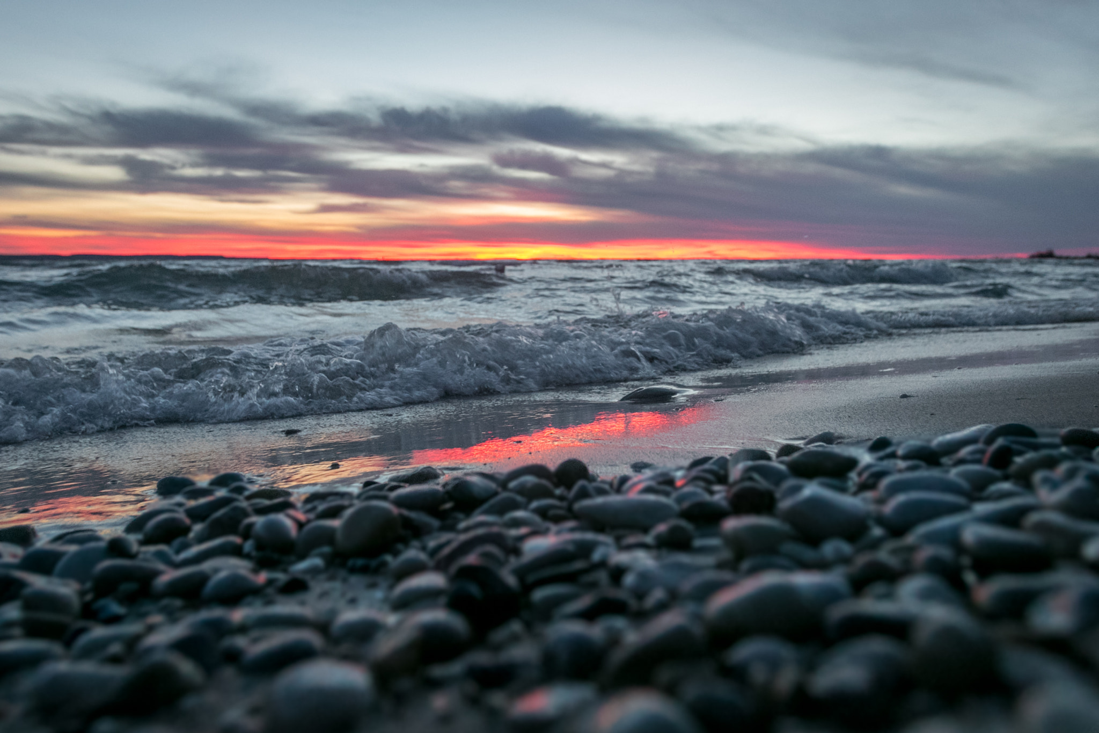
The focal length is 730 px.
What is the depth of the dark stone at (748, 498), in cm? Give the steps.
Edge pixels: (727, 496), (774, 496)
True size ≈ 4.3 cm
Size in the image = 774 - 727 = 47 px
Distance = focal length · true size / size in the image = 730 · 4.3 / 47 = 66.8 cm
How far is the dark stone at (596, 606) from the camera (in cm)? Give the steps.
Edge pixels: (553, 615), (630, 599)
True size ≈ 5.3 cm
Size in the image = √((630 - 553)² + (615 - 599)²) = 79 px
Distance = focal length · true size / size in the image = 730 · 5.3 / 79 = 49.0 cm
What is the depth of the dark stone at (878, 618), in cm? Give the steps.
Edge pixels: (824, 614), (921, 610)
True size ≈ 5.4 cm
Size in the image = √((921 - 824)² + (614 - 610)²) = 97 px
Distance = focal length · true size / size in the image = 730 · 5.4 / 97 = 40.6 cm
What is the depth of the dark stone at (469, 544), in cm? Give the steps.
Edge pixels: (433, 560), (507, 535)
True size ≈ 6.6 cm
Size in the image = √((507 - 433)² + (560 - 535)²) = 78 px
Distance = focal length · true size / size in the image = 730 · 6.6 / 78 = 61.8 cm
